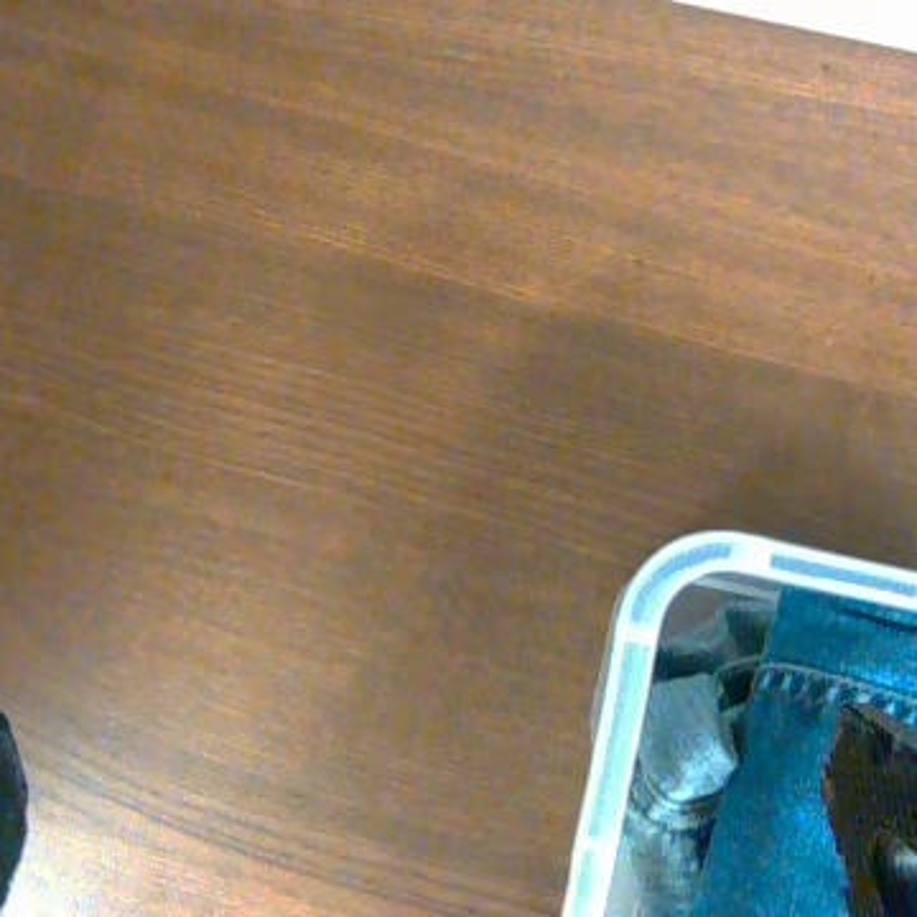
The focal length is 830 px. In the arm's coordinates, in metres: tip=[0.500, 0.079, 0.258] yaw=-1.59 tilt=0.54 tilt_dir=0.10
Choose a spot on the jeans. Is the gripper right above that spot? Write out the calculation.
Jeans: at (729, 841)
Spot straight below the gripper: (472, 588)
Offset right in the picture ≈ 0.074 m
Offset up in the picture ≈ -0.061 m
Picture right, in the arm's axes = (cos(yaw), sin(yaw)) = (cos(-1.59), sin(-1.59)) = (-0.019, -1.000)
Picture up, in the arm's axes = (-sin(yaw), cos(yaw)) = (1.000, -0.019)
Move = offset right × picture right + offset up × picture up = 0.074 × (-0.019, -1.000) + (-0.061) × (1.000, -0.019) = (-0.062, -0.073) m
Target = tip + move = (0.500, 0.079) + (-0.062, -0.073) = (0.438, 0.006) m
Length of the move = √((-0.062)² + (-0.073)²) = 0.096 m
Lined up (within 0.02 m)? 0.096 ≥ 0.02, so no
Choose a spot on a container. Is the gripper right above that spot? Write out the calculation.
Container: at (714, 569)
Spot straight below the gripper: (472, 588)
Offset right in the picture ≈ 0.067 m
Offset up in the picture ≈ 0.016 m
Picture right, in the arm's axes = (cos(yaw), sin(yaw)) = (cos(-1.59), sin(-1.59)) = (-0.019, -1.000)
Picture up, in the arm's axes = (-sin(yaw), cos(yaw)) = (1.000, -0.019)
Move = offset right × picture right + offset up × picture up = 0.067 × (-0.019, -1.000) + 0.016 × (1.000, -0.019) = (0.015, -0.067) m
Target = tip + move = (0.500, 0.079) + (0.015, -0.067) = (0.515, 0.012) m
Length of the move = √(0.015² + (-0.067)²) = 0.069 m
Lined up (within 0.02 m)? 0.069 ≥ 0.02, so no
